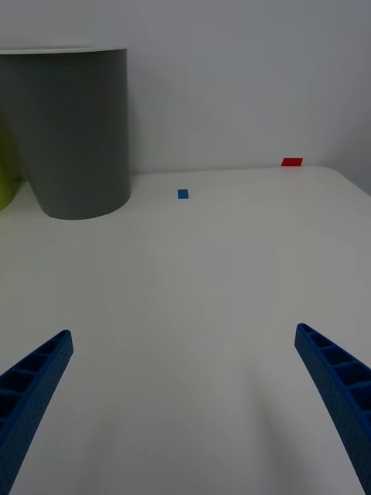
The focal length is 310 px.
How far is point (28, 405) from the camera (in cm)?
10.6
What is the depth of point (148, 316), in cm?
32.6
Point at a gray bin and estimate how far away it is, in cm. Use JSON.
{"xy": [69, 131], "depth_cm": 41.1}
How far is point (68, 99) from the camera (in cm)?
38.5
